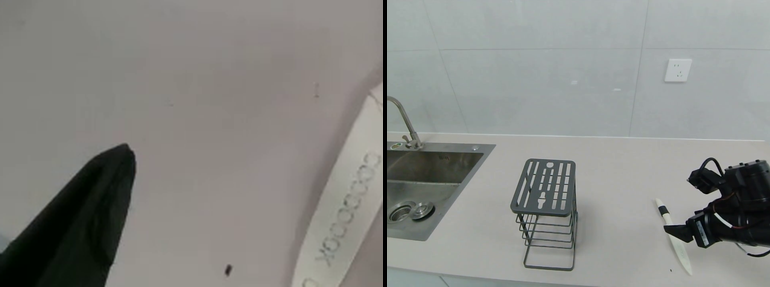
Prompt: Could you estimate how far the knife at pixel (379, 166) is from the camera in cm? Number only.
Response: 20.3

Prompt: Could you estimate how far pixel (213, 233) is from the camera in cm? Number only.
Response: 23.3

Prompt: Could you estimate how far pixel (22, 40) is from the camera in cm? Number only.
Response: 27.0

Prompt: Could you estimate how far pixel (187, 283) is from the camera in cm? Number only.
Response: 23.4

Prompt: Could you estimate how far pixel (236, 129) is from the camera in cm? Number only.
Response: 23.4

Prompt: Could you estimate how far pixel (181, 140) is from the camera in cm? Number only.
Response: 24.2

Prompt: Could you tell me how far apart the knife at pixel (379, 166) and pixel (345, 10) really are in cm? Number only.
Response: 7.4

